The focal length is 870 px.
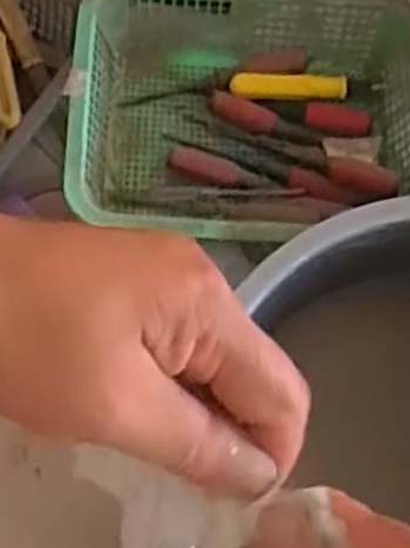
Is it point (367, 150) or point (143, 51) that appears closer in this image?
point (367, 150)

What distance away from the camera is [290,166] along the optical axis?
71.3cm

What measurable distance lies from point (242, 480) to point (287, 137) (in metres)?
0.502

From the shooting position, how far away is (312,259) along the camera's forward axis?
60.0 cm

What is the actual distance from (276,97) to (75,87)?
0.579 ft

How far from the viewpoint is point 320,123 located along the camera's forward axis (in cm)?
71.6

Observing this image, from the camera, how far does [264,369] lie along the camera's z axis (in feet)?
0.806

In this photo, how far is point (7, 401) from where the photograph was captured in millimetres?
224

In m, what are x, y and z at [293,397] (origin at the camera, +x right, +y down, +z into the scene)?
(0.025, 0.034, 0.249)

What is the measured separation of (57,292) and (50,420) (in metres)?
0.032

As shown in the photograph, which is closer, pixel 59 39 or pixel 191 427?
pixel 191 427

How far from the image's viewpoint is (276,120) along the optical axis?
725 mm

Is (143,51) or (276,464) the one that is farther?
(143,51)

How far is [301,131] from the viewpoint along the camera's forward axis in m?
0.718

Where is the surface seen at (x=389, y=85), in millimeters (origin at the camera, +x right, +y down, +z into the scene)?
(163, -165, 757)

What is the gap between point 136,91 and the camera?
75.2cm

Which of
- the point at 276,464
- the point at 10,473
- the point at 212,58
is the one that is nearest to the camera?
the point at 276,464

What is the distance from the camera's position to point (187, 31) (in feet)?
2.513

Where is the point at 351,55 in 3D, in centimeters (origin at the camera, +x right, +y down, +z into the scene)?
(13.1, -19.4, 76.0)

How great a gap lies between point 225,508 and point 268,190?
0.465 meters

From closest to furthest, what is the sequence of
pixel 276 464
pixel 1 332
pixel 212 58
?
pixel 1 332, pixel 276 464, pixel 212 58
